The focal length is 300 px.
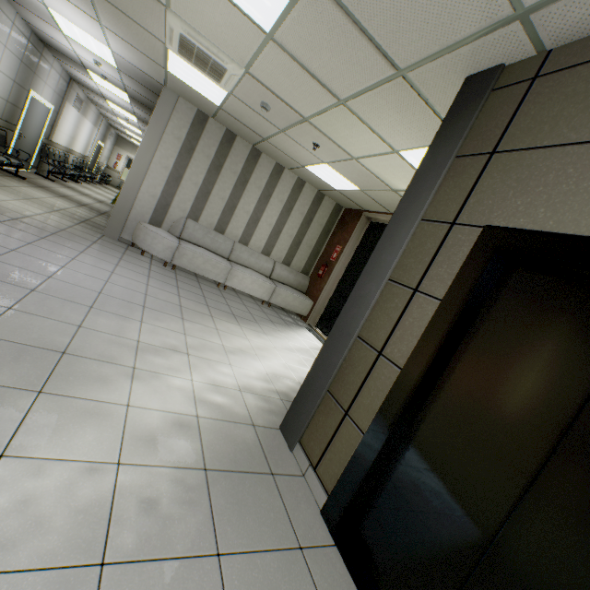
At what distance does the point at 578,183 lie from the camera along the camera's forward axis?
1.45 metres

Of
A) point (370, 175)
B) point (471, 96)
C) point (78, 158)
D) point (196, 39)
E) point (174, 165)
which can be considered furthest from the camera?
point (78, 158)

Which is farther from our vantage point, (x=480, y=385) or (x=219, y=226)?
(x=219, y=226)

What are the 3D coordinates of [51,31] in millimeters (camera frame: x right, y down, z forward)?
(-5082, -5486, 6148)

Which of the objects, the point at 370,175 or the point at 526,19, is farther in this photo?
the point at 370,175

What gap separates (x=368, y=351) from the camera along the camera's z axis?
217 centimetres

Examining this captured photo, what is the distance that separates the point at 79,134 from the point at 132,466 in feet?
51.8

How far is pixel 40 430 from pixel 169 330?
1926mm

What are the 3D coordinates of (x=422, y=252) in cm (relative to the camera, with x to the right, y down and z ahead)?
(90, -30, 208)

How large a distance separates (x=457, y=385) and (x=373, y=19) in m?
2.67

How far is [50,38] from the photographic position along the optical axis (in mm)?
6602

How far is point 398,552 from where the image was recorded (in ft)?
5.34

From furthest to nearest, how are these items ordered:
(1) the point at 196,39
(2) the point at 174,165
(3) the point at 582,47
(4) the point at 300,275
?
1. (4) the point at 300,275
2. (2) the point at 174,165
3. (1) the point at 196,39
4. (3) the point at 582,47

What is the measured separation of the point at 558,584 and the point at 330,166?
5810 millimetres

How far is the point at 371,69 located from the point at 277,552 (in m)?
3.73

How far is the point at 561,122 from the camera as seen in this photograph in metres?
1.62

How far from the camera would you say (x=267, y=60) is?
3.38 metres

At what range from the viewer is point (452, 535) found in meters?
1.46

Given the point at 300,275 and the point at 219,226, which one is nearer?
the point at 219,226

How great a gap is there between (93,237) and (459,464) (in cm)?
668

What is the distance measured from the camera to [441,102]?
2.70m

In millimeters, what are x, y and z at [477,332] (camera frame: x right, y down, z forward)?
(1054, 215, 1699)

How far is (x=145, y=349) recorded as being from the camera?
2.83m
